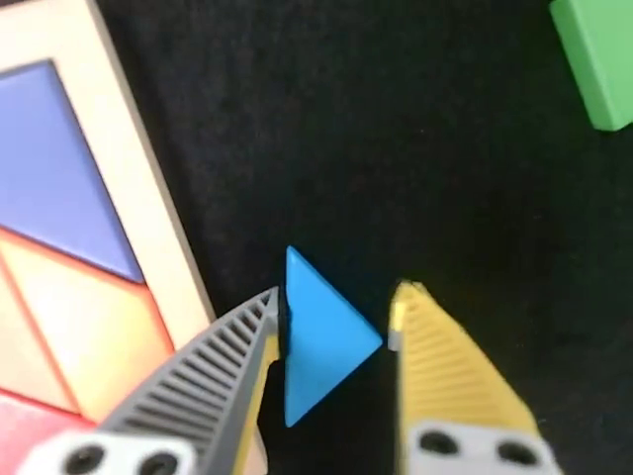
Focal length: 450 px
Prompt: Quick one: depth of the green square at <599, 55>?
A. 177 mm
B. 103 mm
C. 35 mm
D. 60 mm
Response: B

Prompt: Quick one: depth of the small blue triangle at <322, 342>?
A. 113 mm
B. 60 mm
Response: A

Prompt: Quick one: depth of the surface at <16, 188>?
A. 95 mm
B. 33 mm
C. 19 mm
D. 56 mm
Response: A

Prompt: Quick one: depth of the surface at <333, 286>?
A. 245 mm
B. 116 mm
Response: B

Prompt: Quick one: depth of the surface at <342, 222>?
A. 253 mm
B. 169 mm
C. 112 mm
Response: C

